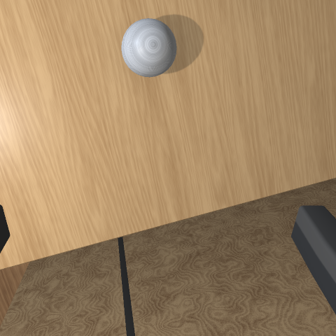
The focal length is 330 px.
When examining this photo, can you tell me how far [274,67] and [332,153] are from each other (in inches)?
6.44

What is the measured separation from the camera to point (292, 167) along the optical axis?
0.50 meters

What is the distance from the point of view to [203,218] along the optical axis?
1.12m

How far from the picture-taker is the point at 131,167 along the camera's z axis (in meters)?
0.46

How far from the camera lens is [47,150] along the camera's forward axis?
430 mm

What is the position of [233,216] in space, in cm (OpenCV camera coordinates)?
(21.5, 16.0, 108.7)

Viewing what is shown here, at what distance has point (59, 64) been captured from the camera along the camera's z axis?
1.348 ft

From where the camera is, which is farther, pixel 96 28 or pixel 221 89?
pixel 221 89

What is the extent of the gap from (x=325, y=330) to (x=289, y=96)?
41.0cm

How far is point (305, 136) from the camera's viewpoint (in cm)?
49.6

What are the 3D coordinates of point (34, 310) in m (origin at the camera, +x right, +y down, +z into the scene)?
(-0.332, 0.355, 0.806)

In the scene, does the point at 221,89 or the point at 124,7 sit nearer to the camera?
the point at 124,7

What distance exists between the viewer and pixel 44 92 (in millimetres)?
415

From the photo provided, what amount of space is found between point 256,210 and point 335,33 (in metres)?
0.71

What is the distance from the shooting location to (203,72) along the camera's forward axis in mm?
447

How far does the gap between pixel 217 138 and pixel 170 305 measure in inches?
17.00
